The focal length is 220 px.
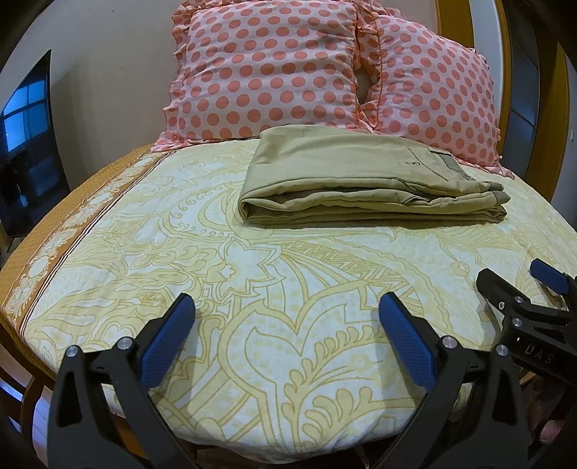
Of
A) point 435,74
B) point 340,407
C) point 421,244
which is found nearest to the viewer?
point 340,407

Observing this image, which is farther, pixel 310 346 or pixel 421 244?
pixel 421 244

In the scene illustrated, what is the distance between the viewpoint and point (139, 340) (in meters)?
0.066

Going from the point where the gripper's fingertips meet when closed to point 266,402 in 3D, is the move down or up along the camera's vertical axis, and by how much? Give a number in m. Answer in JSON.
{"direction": "down", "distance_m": 0.037}

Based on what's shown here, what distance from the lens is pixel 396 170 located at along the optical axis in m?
0.221

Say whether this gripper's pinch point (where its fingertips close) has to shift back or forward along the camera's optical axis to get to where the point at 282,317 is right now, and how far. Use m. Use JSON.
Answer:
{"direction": "back", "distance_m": 0.020}

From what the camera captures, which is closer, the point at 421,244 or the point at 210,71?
the point at 421,244

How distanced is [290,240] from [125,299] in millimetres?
124

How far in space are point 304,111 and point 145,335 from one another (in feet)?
1.484

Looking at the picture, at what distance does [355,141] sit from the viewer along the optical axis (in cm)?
30.5

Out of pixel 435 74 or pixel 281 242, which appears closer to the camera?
pixel 281 242

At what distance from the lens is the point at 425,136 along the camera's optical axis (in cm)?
39.9

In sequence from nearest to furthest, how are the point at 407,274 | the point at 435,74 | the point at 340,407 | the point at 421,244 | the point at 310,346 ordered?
1. the point at 340,407
2. the point at 310,346
3. the point at 407,274
4. the point at 421,244
5. the point at 435,74

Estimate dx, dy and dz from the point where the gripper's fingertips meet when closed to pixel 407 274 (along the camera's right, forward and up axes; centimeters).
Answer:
(8.0, 0.1, 0.9)

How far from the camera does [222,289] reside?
0.124 meters

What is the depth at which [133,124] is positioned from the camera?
0.517m

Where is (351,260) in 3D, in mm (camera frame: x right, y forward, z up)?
(42, 144, -17)

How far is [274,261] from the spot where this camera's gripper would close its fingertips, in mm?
24

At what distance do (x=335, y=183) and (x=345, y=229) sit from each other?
38 mm

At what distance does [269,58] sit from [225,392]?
1.733 ft

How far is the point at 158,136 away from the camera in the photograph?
0.549m

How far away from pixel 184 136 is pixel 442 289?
54.7cm

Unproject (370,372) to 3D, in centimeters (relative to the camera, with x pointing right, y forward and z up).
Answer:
(3.9, 8.4, -6.5)

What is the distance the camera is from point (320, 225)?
0.176 m

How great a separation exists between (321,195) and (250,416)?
14.9 centimetres

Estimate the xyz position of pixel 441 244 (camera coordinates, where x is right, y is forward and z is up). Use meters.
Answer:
(0.131, 0.157, -0.008)

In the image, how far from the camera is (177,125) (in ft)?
1.427
